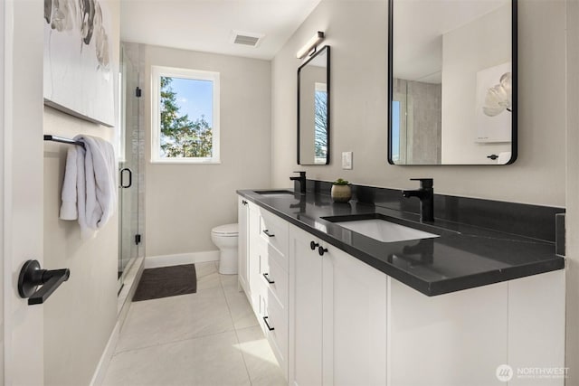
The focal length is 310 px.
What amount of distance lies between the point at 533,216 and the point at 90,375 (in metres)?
1.91

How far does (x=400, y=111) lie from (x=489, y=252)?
972 mm

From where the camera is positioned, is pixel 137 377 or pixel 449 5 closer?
pixel 449 5

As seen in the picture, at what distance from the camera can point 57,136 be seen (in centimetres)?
106

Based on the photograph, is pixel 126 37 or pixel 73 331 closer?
pixel 73 331

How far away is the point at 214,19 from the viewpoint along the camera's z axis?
2.69 meters

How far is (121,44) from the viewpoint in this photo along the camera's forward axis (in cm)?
301

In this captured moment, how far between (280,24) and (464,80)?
2072 mm

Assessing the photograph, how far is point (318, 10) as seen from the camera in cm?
247

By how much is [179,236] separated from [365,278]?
118 inches

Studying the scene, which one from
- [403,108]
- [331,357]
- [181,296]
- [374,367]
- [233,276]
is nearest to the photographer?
[374,367]

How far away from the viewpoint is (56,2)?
0.98 meters

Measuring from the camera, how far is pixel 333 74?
228 cm

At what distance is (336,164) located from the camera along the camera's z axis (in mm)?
2277

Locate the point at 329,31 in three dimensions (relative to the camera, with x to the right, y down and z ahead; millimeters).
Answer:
(299, -1201, 2303)

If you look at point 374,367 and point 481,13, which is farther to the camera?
point 481,13

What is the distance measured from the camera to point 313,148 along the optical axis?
257 centimetres

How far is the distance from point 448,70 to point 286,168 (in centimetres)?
210

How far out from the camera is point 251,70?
3627mm

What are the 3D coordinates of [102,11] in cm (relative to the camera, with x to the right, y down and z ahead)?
(-90, -87, 149)

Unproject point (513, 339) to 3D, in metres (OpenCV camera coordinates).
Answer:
(0.62, 0.41, 0.87)

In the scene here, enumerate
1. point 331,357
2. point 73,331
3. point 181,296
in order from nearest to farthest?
point 331,357 → point 73,331 → point 181,296

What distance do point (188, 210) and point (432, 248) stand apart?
3.04m
